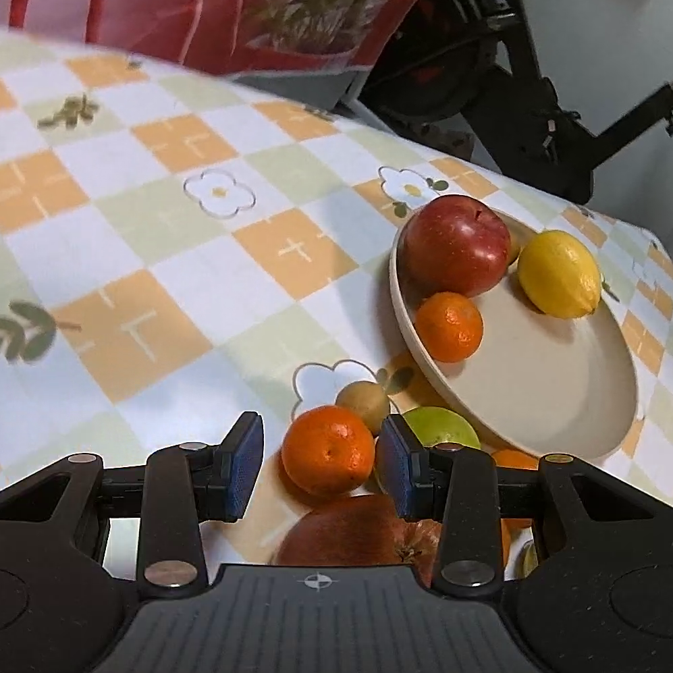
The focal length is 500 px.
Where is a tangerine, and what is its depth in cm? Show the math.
Position in the image: (328, 449)
Edge pixels: (284, 473), (369, 431)
Size in pixels = sqrt((369 - 284)^2 + (473 - 431)^2) = 95 px
Physical size ≈ 3.7 cm
Distance from the camera = focal length * physical size / size in pixels = 500 * 3.7 / 95 = 19.5 cm
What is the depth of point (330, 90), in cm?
126.4
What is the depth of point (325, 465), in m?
0.18
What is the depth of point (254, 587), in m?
0.06
